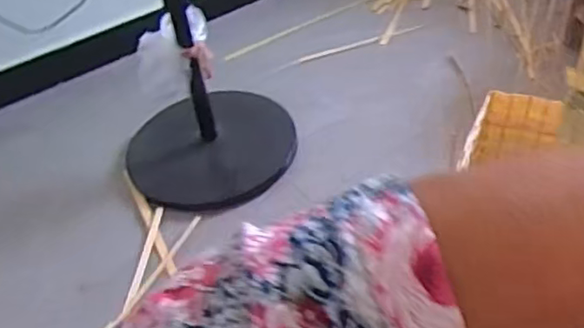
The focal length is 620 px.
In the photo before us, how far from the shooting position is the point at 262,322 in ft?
0.586

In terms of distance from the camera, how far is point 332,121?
4.981 ft

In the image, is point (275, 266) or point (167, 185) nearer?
point (275, 266)

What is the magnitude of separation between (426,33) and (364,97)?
12.00 inches

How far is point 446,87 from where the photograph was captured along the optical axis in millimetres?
1528

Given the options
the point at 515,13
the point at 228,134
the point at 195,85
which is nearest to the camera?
the point at 195,85

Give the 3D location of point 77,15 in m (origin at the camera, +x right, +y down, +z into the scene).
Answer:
(-0.541, -0.377, 1.611)

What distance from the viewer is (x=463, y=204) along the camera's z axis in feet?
0.572

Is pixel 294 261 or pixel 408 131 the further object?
pixel 408 131

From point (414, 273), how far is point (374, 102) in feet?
4.594

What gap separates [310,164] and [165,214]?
0.321 metres

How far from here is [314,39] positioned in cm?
171.9

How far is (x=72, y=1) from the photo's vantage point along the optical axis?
1.601 m

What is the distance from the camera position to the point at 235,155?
4.626 ft

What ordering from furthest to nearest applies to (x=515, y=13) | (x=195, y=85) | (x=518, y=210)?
(x=515, y=13) → (x=195, y=85) → (x=518, y=210)

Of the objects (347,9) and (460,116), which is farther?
(347,9)

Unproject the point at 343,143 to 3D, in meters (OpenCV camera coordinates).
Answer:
(0.119, -0.046, 1.415)

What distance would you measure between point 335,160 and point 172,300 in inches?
45.94

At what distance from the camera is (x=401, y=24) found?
5.699 ft

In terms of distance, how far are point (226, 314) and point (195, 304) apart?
0.051 ft

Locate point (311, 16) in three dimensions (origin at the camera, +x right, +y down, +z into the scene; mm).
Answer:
(58, -435, 1819)

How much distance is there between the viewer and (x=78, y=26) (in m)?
1.611

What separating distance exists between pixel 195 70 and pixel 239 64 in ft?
1.487
